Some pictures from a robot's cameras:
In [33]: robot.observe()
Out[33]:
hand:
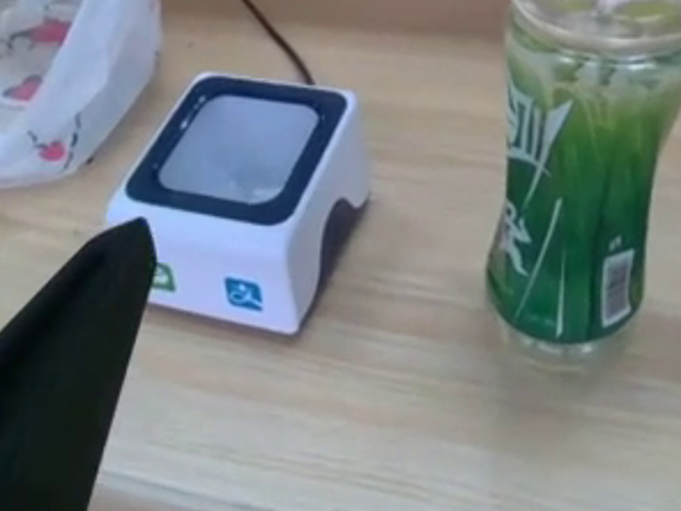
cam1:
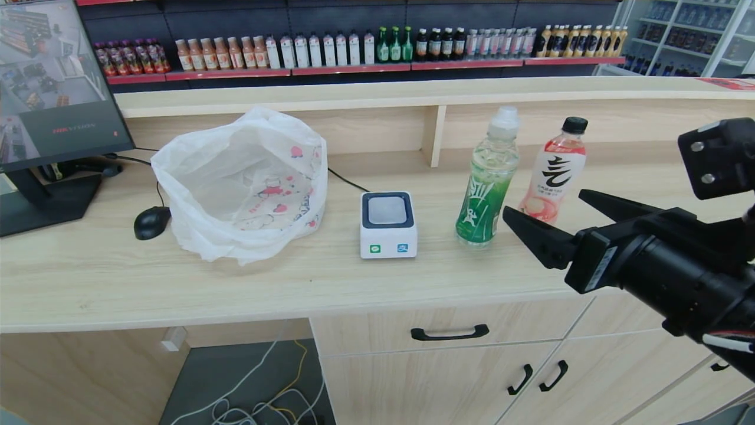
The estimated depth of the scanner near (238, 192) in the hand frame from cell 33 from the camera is 37.3 centimeters.
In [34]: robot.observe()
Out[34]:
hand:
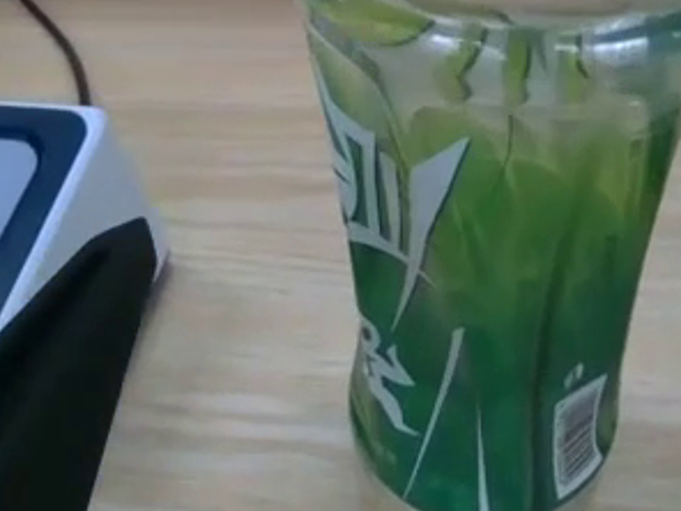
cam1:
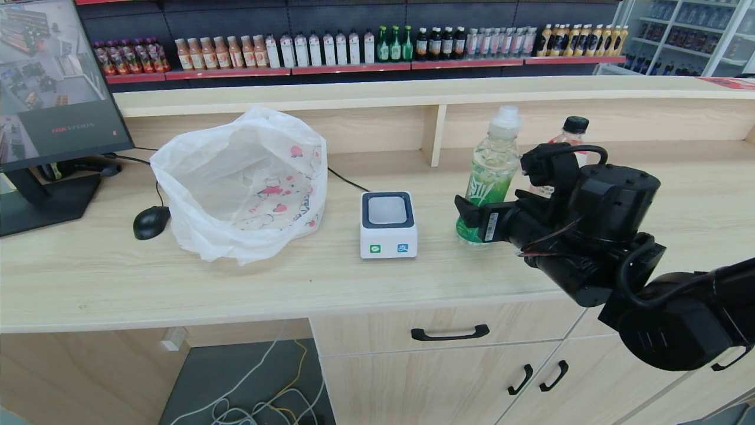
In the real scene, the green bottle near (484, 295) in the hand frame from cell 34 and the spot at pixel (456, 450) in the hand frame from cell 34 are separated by 5.2 centimeters, point to point.
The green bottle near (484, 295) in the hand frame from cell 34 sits 12.4 centimeters from the camera.
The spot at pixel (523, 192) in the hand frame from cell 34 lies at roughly 10.5 centimeters from the camera.
